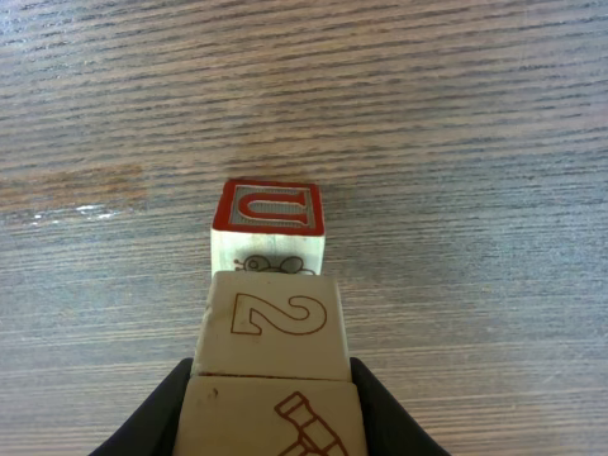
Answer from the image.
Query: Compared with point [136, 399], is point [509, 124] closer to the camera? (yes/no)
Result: Yes
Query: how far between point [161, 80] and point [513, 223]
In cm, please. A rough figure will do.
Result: 12
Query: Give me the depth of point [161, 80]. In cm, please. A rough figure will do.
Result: 11
